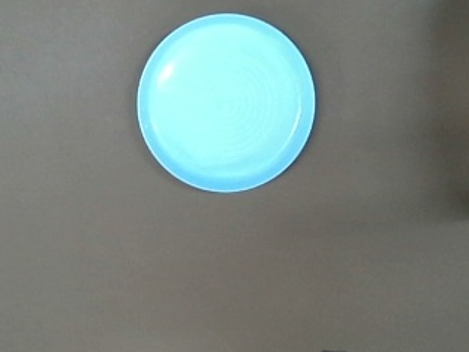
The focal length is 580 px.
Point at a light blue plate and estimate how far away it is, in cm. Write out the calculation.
Location: (226, 89)
Edge pixels: (226, 14), (226, 192)
Span in the image = 192 − 14 = 178 px
Actual span ≈ 18.7 cm
Depth = focal length × actual span / span in the image = 580 × 18.7 / 178 = 60.9 cm
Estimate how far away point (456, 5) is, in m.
0.591
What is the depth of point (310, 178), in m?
0.626
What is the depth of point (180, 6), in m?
0.611
